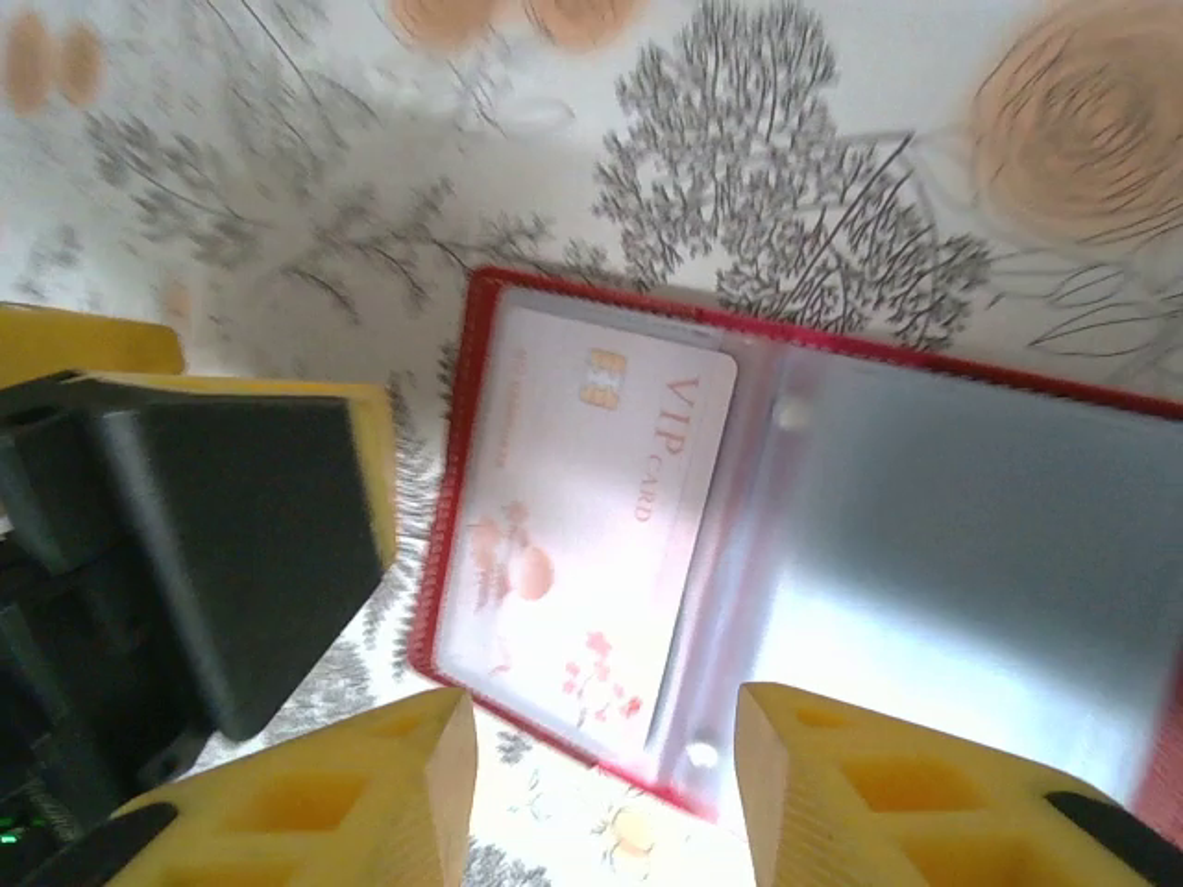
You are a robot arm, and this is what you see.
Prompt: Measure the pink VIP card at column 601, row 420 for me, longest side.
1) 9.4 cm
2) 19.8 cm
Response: 1) 9.4 cm

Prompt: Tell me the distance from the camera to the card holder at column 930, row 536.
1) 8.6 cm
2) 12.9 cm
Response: 2) 12.9 cm

